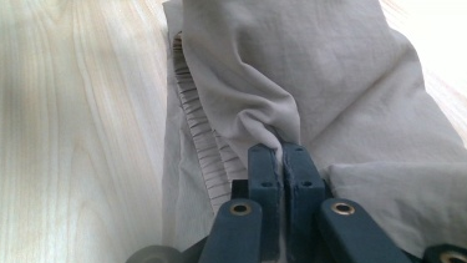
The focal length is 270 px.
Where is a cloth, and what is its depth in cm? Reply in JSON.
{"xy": [293, 71], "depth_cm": 12.9}
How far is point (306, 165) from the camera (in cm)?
9.1
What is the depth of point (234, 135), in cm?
12.5
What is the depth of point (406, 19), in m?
0.20
